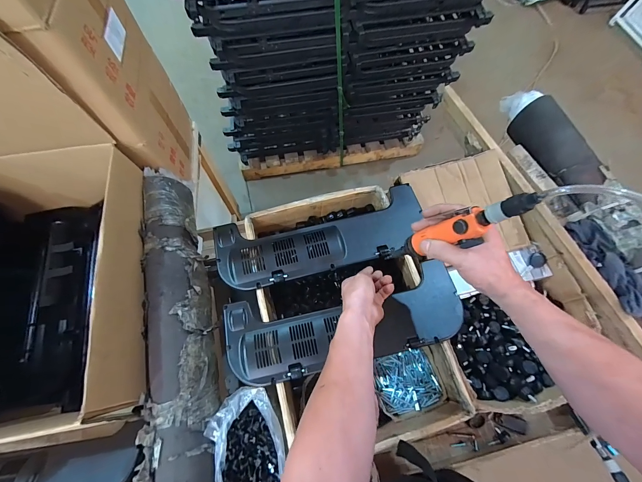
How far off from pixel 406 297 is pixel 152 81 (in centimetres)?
83.0

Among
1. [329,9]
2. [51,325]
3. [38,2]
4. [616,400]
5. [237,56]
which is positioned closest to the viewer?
[616,400]

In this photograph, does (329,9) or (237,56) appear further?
(237,56)

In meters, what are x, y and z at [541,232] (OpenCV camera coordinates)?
(0.533, -0.020, 0.691)

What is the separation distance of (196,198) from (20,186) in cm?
41.3

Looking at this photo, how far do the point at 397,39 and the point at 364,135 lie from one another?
56.2cm

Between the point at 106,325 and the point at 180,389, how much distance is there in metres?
0.18

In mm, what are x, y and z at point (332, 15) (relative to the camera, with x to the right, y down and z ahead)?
(37, -730, 922)

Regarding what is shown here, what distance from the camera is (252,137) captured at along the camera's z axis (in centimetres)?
150.0

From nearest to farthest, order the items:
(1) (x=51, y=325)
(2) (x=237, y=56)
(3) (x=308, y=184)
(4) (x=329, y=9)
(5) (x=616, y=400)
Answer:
(5) (x=616, y=400)
(1) (x=51, y=325)
(4) (x=329, y=9)
(2) (x=237, y=56)
(3) (x=308, y=184)

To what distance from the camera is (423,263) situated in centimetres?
61.8

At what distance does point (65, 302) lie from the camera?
705 mm

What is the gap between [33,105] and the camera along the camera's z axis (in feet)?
2.01

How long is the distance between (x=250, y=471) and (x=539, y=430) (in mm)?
715

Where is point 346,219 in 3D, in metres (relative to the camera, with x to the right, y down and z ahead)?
(0.058, -0.049, 0.658)

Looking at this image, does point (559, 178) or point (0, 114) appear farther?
point (559, 178)

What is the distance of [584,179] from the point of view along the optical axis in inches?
27.19

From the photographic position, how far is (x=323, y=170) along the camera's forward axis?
66.78 inches

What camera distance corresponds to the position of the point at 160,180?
2.238 ft

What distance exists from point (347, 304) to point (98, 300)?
0.44m

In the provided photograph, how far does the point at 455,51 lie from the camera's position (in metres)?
1.21

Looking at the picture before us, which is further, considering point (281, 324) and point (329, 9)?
point (329, 9)

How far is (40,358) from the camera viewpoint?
0.66 m
